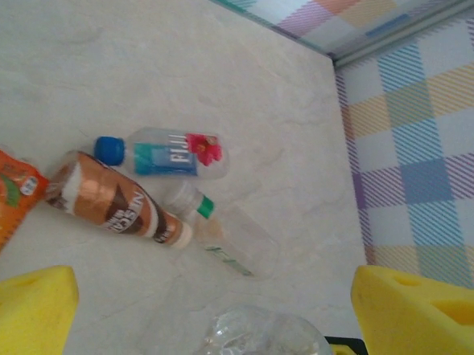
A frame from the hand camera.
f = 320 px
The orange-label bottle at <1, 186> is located 21.4 cm from the end effector's fingertips.
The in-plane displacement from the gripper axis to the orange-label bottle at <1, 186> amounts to 15.9 cm to the left and 4.7 cm down.
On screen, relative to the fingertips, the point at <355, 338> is lower.
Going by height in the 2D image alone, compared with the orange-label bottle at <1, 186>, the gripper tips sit lower.
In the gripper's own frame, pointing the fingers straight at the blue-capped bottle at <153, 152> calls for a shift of 6.3 cm to the left and 6.5 cm down.
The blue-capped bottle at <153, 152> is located 25.7 cm from the end effector's fingertips.
